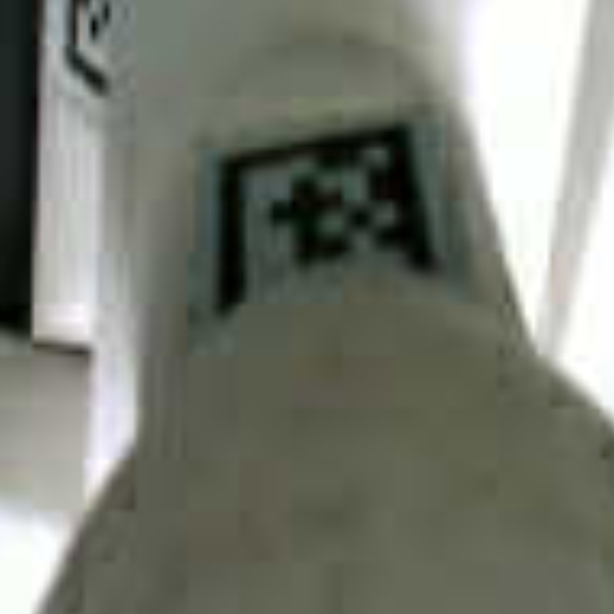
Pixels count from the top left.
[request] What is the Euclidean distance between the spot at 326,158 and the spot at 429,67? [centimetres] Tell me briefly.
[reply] Looks like 2.1 centimeters.
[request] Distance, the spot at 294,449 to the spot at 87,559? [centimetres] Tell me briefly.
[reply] Close to 1.5 centimeters.
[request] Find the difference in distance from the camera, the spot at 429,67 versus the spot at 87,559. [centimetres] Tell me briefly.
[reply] Depth difference is 5.4 centimeters.
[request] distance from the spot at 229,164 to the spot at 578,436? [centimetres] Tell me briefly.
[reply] It's about 5.1 centimeters.
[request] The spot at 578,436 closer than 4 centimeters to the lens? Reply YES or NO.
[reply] NO
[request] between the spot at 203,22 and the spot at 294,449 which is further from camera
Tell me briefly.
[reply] The spot at 203,22, I'd say.
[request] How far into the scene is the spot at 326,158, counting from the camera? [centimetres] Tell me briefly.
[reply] 10.6 centimeters, roughly.
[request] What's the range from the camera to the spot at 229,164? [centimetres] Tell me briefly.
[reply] I'd estimate 10.8 centimeters.
